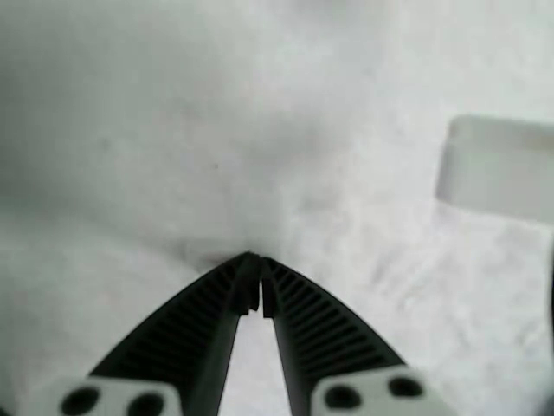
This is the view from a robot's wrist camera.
Distance from camera to the surface at 447,230: does it exceed 200 millimeters? Write 1 for yes and 0 for no.
0
Report the depth value at the surface at 360,274. In millimeters, please. Reply in plain English.
Maybe 177 millimeters.
Work out how far the surface at 522,73 is from the camera's viewpoint. In millimeters, please. Reply in plain English.
Depth: 137 millimeters.
How much farther away does the surface at 231,138 sit than the surface at 371,367, in millimeters? Reply in plain English.
Approximately 66 millimeters.
I'd like the distance from the camera to the surface at 59,49. In millimeters, please. Reply in plain English.
138 millimeters, roughly.
The surface at 275,148 is how far from the camera, in millimeters? Reply in plain English.
About 153 millimeters from the camera.
